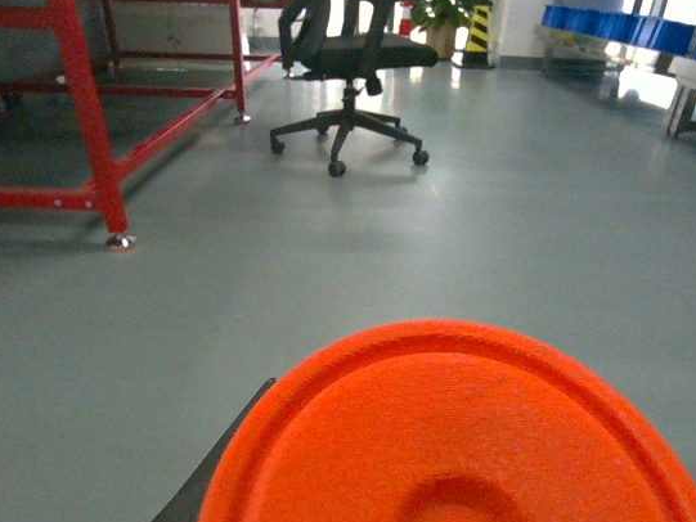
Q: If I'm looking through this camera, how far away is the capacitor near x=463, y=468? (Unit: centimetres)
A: 7.7 cm.
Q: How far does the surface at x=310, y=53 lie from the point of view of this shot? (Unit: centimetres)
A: 183.8 cm.
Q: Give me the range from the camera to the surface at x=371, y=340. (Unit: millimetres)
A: 76 mm.
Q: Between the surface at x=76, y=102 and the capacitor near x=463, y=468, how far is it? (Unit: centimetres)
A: 136.8 cm.
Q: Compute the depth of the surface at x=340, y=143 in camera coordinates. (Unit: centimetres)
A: 198.7 cm.
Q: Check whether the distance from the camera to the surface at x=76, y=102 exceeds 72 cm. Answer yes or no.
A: Yes.
